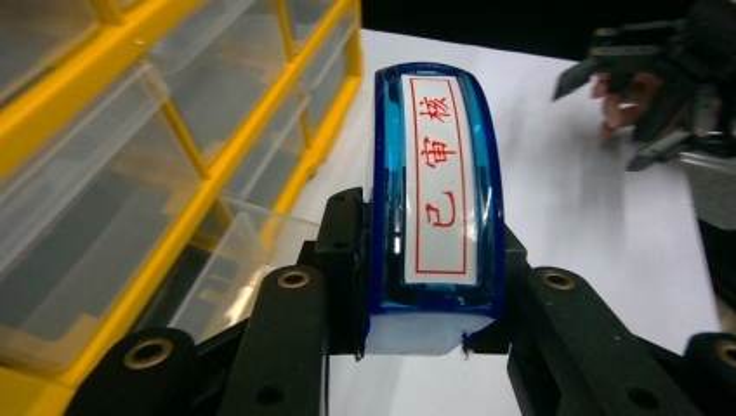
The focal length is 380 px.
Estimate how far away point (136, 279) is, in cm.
18.6
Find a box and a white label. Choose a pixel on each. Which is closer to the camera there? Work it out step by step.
Box: at (96, 196), depth ≈ 15.4 cm
White label: at (440, 174), depth ≈ 7.4 cm
Depths: 7.4 < 15.4
Closer to the camera: white label
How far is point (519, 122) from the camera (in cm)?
41.9
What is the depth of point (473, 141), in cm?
7.8
